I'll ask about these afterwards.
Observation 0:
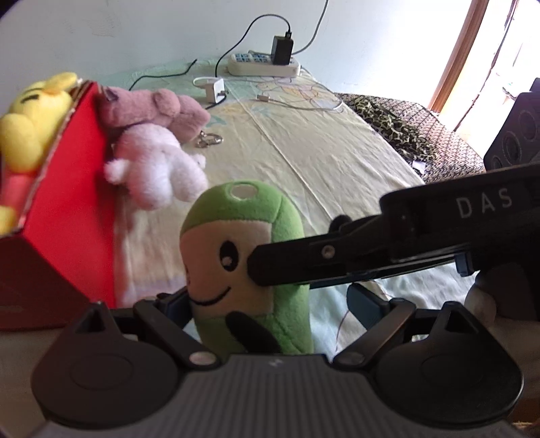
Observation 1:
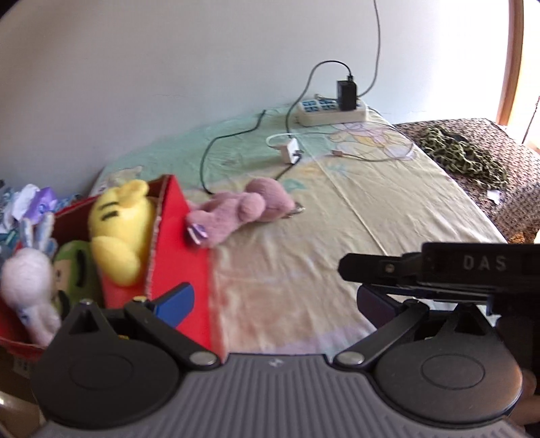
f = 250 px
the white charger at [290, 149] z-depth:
42.5 centimeters
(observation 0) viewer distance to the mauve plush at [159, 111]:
23.1 centimeters
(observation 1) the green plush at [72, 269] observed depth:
19.0 centimeters
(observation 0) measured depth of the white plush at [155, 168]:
18.7 centimeters
